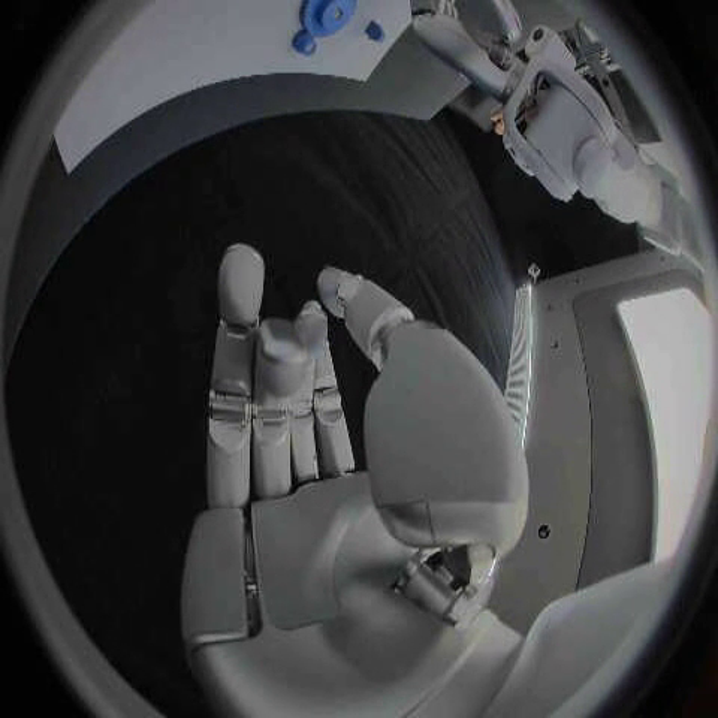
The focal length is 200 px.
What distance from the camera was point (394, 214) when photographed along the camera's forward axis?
2.903ft

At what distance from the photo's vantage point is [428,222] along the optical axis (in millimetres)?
1052

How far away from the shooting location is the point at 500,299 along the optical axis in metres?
1.744

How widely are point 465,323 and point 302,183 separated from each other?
118.2 centimetres

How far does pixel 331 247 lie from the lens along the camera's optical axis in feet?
2.242

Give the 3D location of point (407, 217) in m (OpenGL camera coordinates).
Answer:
(0.285, 0.593, -0.942)

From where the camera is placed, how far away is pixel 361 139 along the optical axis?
2.576 ft

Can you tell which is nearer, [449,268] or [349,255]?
[349,255]

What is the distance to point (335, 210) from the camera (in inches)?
27.50

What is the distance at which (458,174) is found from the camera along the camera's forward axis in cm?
141.5

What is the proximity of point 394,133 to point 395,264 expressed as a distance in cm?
77.2

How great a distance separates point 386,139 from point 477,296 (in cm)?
112.1

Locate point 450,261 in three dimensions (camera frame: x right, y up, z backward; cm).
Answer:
(63.6, 50.8, -116.7)

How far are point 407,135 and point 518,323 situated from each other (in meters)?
2.088

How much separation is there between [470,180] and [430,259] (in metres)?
1.426

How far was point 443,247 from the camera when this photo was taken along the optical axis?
1126 mm

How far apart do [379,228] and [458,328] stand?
2.378 feet

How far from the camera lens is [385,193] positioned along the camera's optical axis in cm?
85.6

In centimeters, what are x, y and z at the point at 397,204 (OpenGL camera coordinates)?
(22.3, 63.0, -90.2)

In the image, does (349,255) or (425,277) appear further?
(425,277)
